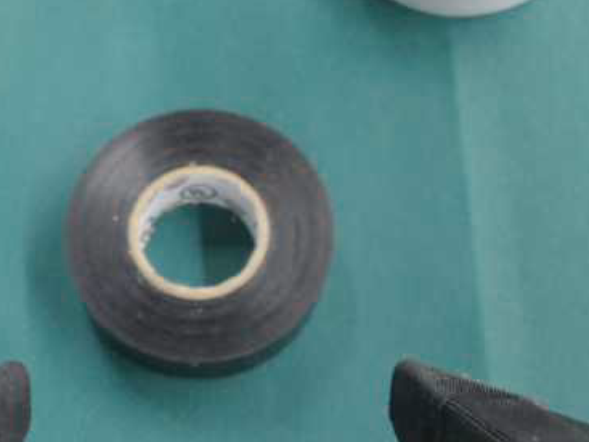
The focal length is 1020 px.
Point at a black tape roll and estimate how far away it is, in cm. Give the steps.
Pixel: (198, 156)
Endpoints: (69, 242), (331, 242)
Span in pixels = 331 - 69 = 262 px
Real span ≈ 6.7 cm
Distance = focal length × real span / span in pixels = 1020 × 6.7 / 262 = 26.1 cm
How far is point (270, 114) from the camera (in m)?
0.293
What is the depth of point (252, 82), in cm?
29.6
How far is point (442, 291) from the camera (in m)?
0.277
